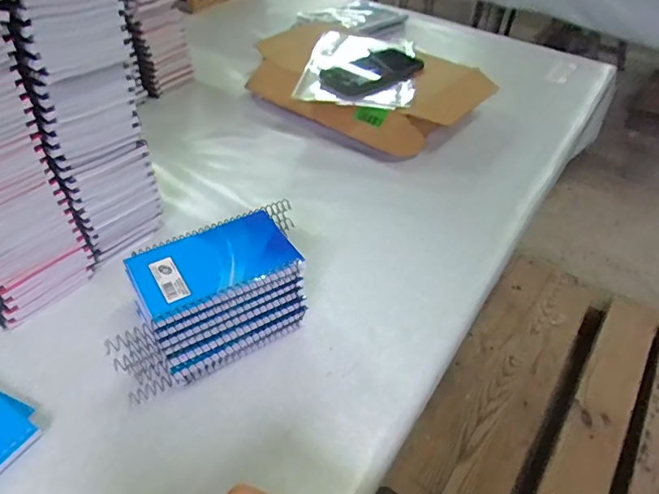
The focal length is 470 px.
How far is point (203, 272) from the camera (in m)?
0.396
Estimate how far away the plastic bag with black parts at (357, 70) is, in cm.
76.2
